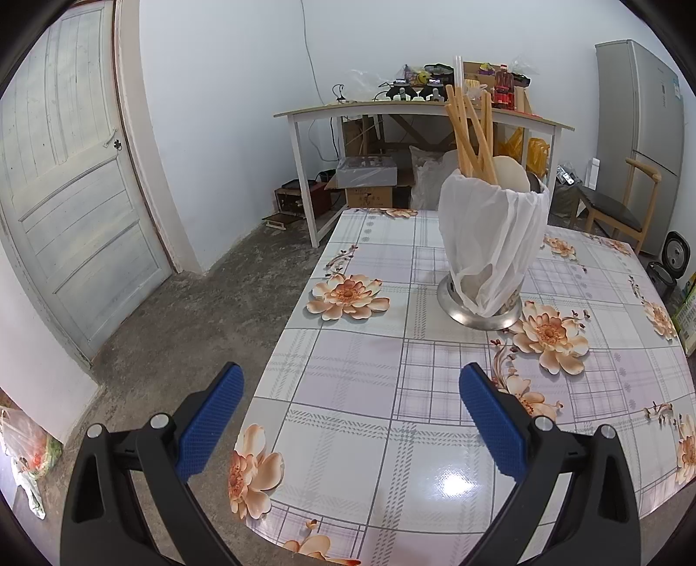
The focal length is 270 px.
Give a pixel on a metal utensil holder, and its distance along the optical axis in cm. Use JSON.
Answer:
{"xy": [479, 310], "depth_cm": 25.7}

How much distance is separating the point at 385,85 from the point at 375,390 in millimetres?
1498

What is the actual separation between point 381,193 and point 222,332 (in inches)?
37.82

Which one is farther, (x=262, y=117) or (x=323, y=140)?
(x=323, y=140)

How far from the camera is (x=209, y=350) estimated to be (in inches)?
36.43

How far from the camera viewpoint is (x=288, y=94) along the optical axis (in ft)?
5.345

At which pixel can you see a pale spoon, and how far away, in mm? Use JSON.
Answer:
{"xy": [512, 172], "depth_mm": 212}

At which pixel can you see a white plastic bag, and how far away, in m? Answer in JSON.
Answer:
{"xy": [491, 226], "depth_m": 0.208}

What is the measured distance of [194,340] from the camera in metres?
0.970

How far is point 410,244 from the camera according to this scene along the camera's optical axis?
1.448 feet

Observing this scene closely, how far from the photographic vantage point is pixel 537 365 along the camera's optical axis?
23.3cm

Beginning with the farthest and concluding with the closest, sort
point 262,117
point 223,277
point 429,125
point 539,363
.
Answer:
point 429,125 > point 262,117 > point 223,277 > point 539,363

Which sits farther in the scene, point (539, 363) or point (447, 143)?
point (447, 143)

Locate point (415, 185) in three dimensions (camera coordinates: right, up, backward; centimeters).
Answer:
(34.0, 55.1, -125.9)

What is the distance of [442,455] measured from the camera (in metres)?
0.185

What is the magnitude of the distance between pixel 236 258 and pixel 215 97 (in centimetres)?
97.9

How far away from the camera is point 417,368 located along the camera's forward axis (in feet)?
0.854

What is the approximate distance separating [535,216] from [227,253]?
159.0 centimetres

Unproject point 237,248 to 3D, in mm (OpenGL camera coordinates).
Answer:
(-679, 275, -1528)

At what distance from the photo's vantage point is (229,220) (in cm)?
146.2

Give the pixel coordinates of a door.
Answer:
[73,196]
